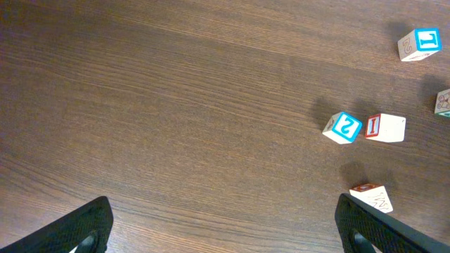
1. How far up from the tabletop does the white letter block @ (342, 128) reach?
3.1 centimeters
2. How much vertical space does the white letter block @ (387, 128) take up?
3.2 centimeters
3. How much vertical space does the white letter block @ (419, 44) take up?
3.4 centimeters
